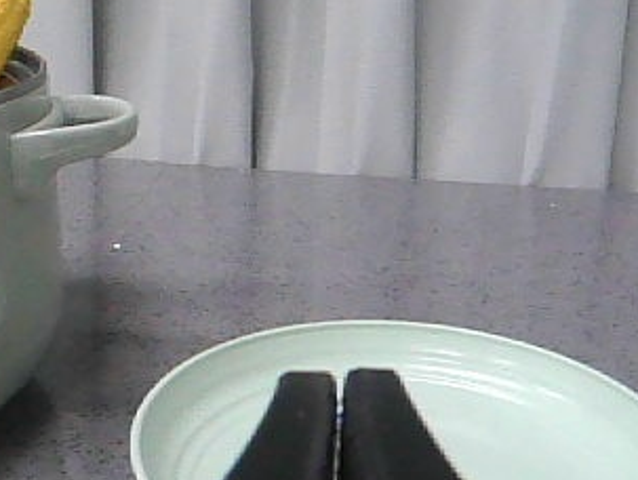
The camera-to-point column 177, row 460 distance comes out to 14.9 in.
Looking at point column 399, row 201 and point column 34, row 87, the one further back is point column 399, row 201.
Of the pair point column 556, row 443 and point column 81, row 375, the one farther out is point column 81, row 375.
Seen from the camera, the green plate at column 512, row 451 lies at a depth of 16.0 in.
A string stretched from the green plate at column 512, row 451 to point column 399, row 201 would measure 14.8 in.
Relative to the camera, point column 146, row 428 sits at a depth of 14.8 in.
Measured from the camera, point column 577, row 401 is 16.7 in away.
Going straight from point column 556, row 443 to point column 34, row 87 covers 9.5 in.
